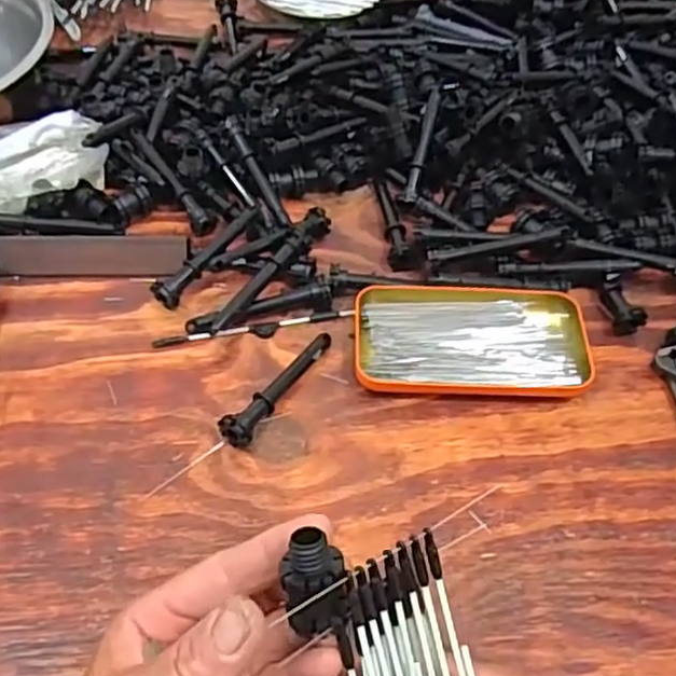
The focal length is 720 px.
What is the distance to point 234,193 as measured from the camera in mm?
539

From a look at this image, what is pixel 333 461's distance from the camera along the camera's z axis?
414mm

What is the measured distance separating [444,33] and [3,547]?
575 millimetres

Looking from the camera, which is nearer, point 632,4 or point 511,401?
point 511,401

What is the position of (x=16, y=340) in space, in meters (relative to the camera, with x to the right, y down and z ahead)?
(-0.204, 0.001, 0.456)

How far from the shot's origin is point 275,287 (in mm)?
490

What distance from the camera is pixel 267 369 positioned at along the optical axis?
1.486 ft

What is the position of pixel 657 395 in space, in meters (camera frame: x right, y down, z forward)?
(0.200, 0.036, 0.455)

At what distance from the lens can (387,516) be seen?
394 millimetres

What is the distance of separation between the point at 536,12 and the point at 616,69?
10.6cm

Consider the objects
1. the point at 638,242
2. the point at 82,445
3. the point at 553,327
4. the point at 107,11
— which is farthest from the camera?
the point at 107,11

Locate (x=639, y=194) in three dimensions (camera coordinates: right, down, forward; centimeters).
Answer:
(22.2, -10.5, 53.9)

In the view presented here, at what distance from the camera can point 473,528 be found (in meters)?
0.394

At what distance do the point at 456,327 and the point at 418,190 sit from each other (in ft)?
0.400

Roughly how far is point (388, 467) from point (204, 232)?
22.1cm

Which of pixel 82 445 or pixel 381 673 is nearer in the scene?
pixel 381 673

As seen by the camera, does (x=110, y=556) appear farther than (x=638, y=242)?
No

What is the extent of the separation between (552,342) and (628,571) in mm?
146

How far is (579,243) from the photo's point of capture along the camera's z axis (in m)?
0.505

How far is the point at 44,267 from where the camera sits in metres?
0.497

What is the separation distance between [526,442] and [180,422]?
0.206 meters

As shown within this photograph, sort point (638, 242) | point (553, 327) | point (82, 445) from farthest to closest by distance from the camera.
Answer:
1. point (638, 242)
2. point (553, 327)
3. point (82, 445)

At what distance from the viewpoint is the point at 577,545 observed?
0.390 m
